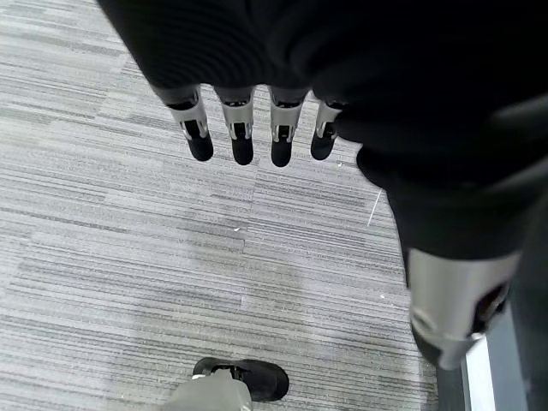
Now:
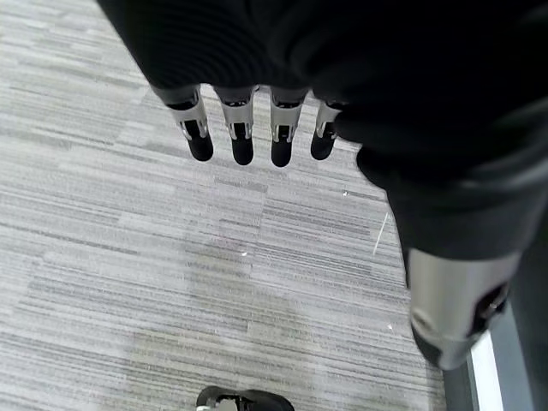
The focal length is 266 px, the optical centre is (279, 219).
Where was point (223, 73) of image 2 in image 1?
on the gripper
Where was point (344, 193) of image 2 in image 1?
[339, 163]
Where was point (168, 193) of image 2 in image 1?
[155, 168]
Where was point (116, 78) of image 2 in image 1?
[94, 45]
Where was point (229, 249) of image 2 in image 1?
[221, 225]
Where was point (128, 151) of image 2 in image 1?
[110, 125]
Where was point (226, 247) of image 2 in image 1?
[218, 223]
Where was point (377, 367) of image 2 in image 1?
[369, 335]
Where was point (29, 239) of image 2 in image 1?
[15, 219]
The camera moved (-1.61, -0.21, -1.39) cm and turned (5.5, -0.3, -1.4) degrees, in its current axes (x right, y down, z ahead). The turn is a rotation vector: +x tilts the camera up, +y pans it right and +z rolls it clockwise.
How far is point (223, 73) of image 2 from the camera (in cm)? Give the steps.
Match in image 1: it moves with the camera, so can't triangulate
Estimated depth ≈ 8.1 cm
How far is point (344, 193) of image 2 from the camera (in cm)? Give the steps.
Match in image 1: (339, 163)
Lens distortion: small
Without the rotation = (339, 163) rotated by (-5.5, 0.3, 1.4) degrees = (341, 191)
Disparity in x = 341 - 344 = -3 px, too small to triangulate
Estimated depth ≈ 79.2 cm
